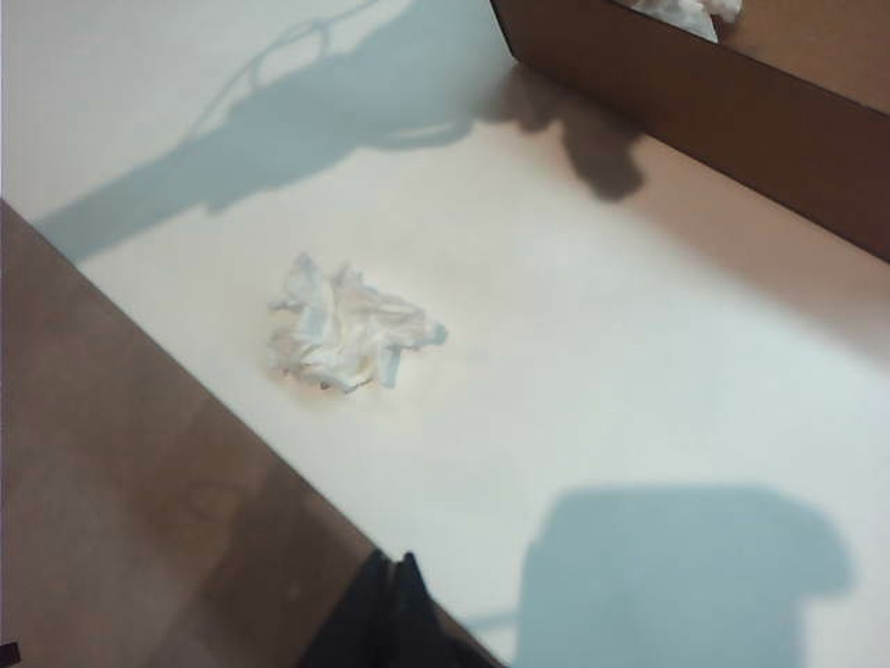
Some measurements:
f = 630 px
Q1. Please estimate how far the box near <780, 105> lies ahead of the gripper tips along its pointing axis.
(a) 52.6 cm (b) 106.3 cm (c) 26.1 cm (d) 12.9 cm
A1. (d) 12.9 cm

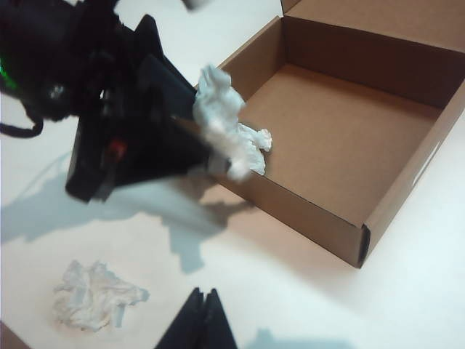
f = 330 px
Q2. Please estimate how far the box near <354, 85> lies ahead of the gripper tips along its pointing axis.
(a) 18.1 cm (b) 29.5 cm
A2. (b) 29.5 cm

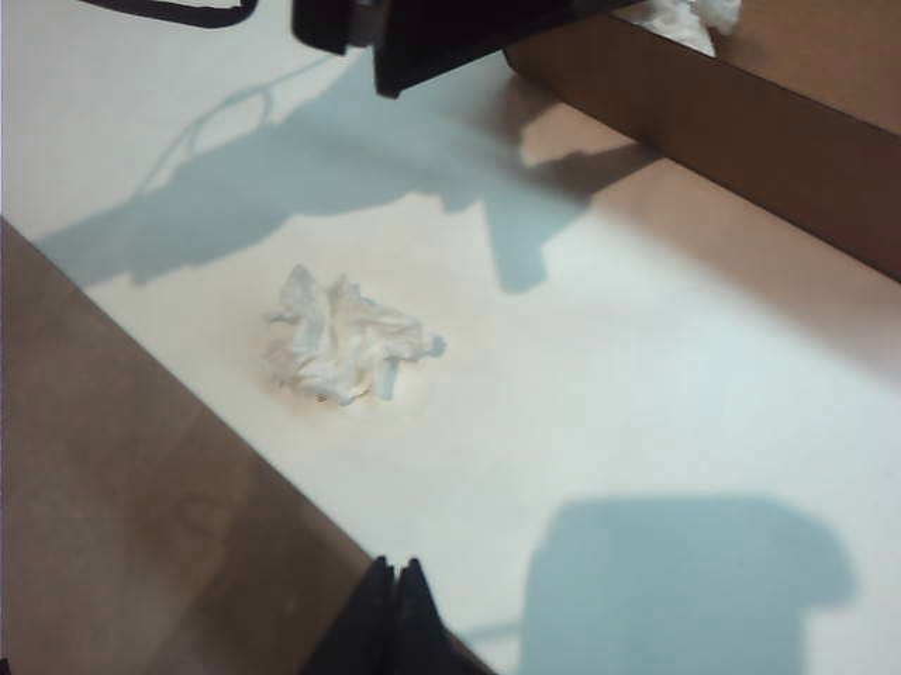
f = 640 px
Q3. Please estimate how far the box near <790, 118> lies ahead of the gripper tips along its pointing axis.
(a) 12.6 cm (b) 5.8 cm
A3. (a) 12.6 cm

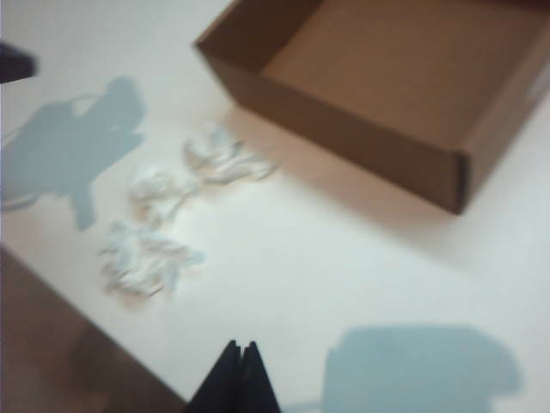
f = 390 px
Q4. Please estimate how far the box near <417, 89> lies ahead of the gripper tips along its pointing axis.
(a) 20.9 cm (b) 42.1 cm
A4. (a) 20.9 cm

